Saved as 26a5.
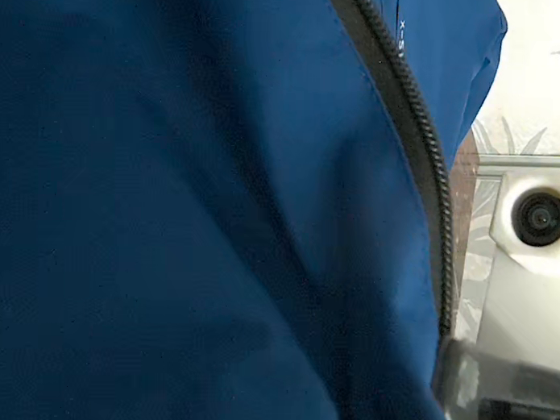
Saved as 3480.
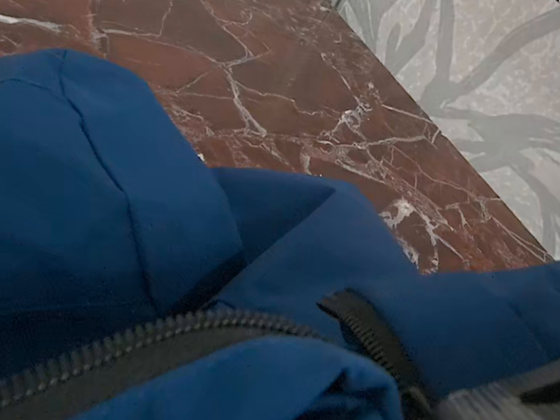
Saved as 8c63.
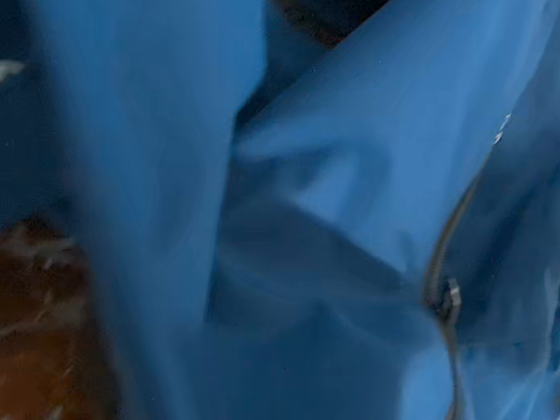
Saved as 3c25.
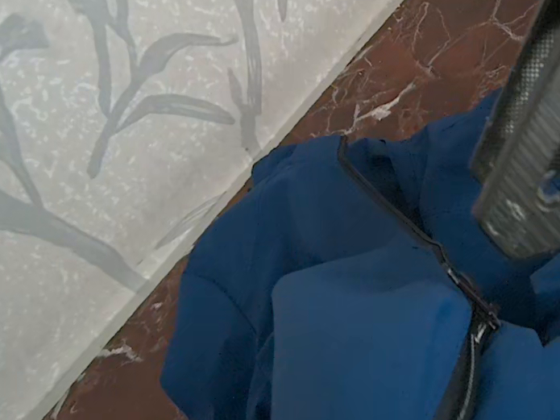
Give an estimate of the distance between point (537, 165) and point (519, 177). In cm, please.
0.5cm
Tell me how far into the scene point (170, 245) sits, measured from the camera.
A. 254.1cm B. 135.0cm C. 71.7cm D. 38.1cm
C
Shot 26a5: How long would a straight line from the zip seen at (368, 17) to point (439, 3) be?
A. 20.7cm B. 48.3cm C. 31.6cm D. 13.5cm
C
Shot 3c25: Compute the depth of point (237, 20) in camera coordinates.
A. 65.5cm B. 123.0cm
A
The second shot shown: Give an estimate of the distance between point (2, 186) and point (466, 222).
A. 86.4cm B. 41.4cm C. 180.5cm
B
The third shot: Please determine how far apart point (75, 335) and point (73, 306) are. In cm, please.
0.8cm
